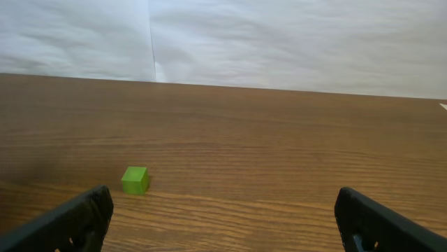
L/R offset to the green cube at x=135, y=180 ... Left: 11.7cm
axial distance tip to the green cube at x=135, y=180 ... 15.7cm
